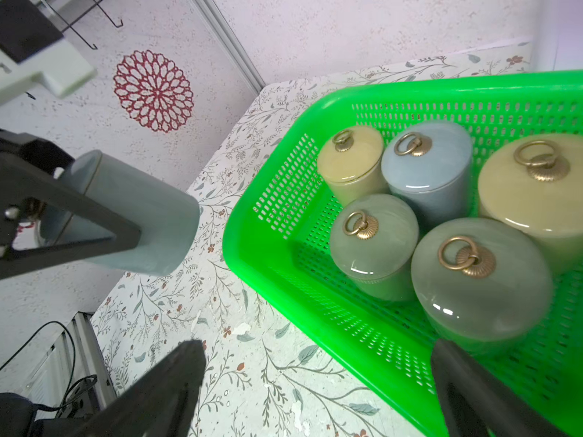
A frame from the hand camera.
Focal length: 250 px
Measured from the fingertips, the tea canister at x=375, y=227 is 13.1cm away.
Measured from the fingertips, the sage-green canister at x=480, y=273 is 11.9cm away.
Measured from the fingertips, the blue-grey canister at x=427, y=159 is 18.8cm away.
